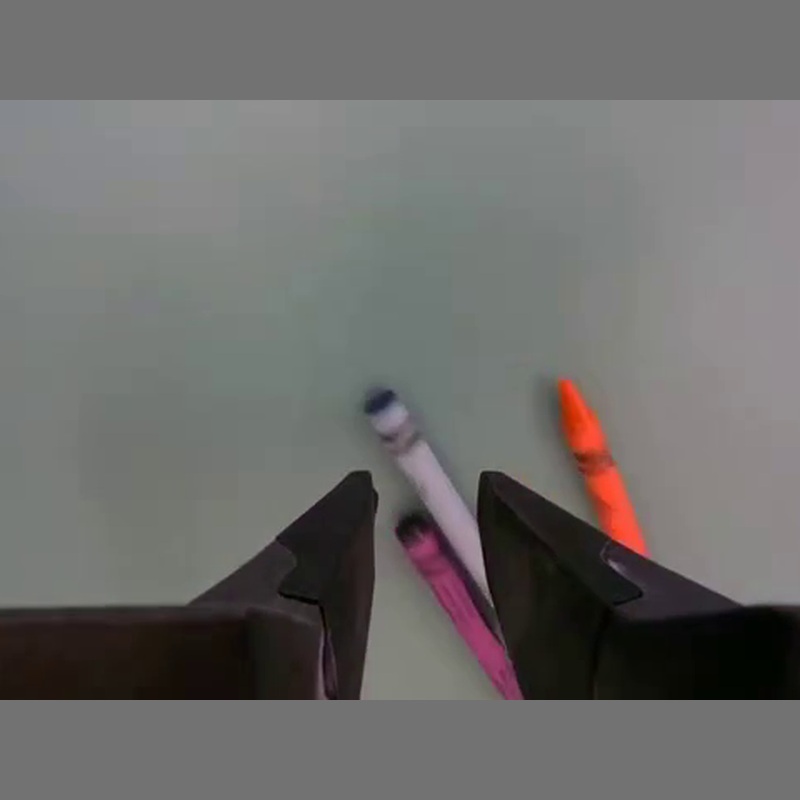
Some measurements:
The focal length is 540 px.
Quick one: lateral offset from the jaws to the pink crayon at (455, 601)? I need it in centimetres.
Right 0.8cm
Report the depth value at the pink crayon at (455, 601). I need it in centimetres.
12.2cm
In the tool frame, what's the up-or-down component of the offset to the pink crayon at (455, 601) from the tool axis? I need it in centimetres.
Down 2.8cm
